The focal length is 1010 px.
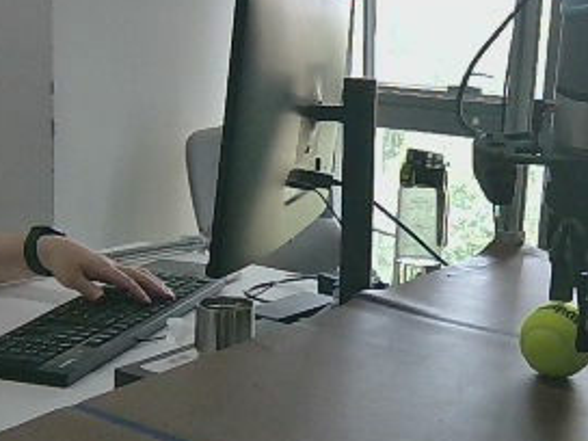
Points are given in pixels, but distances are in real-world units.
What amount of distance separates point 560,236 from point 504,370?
0.15 metres

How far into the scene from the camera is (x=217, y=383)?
82.6 cm

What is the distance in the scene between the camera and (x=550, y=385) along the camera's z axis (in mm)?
846

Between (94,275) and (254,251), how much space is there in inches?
14.55

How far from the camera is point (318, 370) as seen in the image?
2.851ft

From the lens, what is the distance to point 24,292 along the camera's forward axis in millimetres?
1457

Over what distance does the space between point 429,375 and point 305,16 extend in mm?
499

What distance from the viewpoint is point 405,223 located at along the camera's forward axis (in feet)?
4.57

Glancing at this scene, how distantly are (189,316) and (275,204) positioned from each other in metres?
0.25

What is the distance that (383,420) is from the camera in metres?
0.76

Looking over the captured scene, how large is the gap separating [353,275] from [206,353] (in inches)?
12.37

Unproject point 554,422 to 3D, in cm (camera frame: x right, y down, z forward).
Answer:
(20.2, 15.7, 76.2)

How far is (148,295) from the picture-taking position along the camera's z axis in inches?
54.79

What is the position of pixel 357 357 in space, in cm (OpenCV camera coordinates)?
(5.8, 12.4, 90.6)

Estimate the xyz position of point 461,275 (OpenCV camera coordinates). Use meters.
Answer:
(0.208, 0.068, 1.236)

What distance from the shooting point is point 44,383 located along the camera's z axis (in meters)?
1.10

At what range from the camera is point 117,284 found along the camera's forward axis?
1403mm
